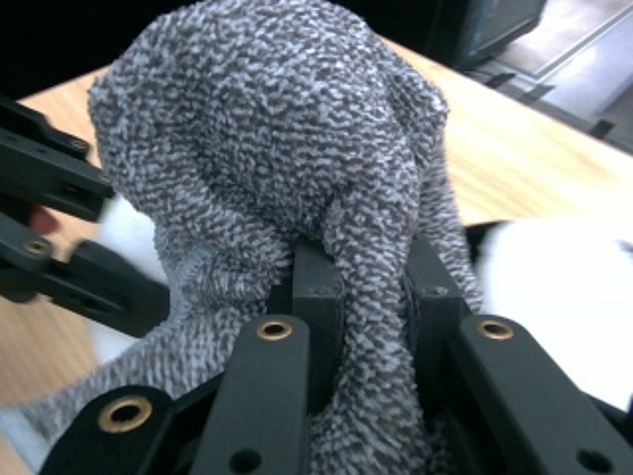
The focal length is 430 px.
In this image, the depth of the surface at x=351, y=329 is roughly 79 millimeters.
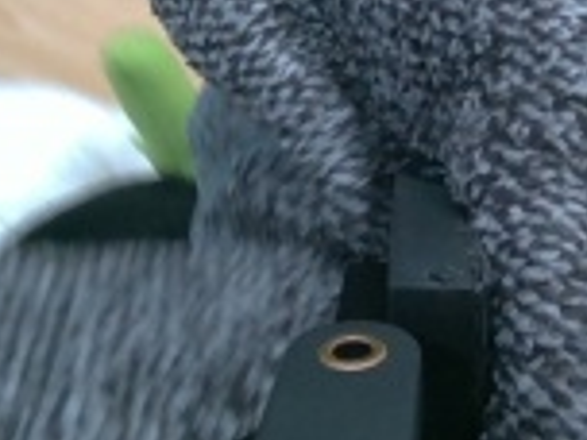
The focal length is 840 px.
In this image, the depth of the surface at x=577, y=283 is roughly 77 millimeters.
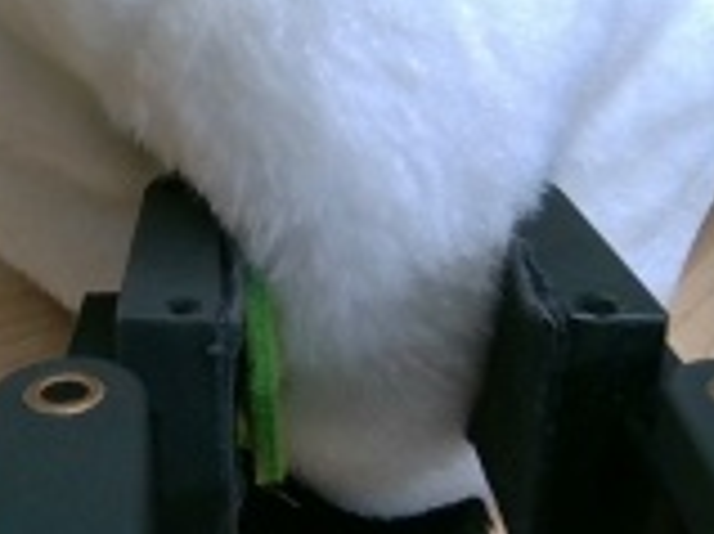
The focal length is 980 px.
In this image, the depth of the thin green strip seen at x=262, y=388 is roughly 89 millimeters.
